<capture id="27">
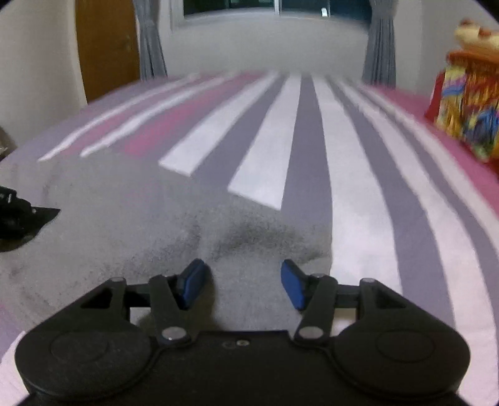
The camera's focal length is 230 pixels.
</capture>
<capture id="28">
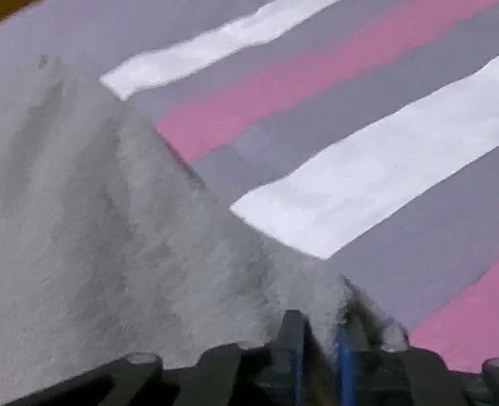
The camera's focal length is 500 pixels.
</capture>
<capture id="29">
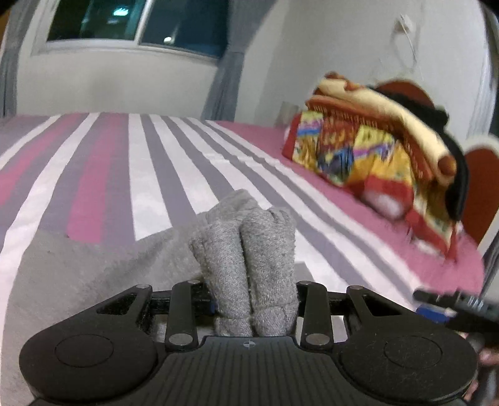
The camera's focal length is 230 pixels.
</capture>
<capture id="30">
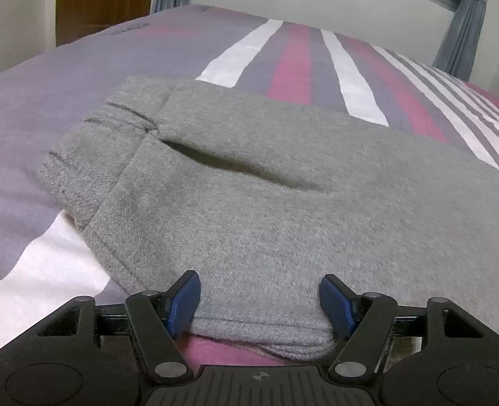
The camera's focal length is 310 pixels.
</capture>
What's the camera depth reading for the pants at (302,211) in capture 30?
about 0.6 ft

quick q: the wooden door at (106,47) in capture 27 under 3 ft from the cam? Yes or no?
no

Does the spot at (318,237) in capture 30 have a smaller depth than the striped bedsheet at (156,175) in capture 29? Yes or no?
yes

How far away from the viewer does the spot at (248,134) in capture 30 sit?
about 0.7 ft

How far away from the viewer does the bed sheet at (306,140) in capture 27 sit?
about 1.1 ft

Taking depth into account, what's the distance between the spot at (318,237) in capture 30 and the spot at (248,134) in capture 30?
about 0.3 ft

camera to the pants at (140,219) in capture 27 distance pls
about 0.6 ft

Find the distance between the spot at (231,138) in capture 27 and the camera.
about 1.1 ft

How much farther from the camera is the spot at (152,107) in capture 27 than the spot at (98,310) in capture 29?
1.6 ft

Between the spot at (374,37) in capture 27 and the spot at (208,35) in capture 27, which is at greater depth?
the spot at (208,35) in capture 27

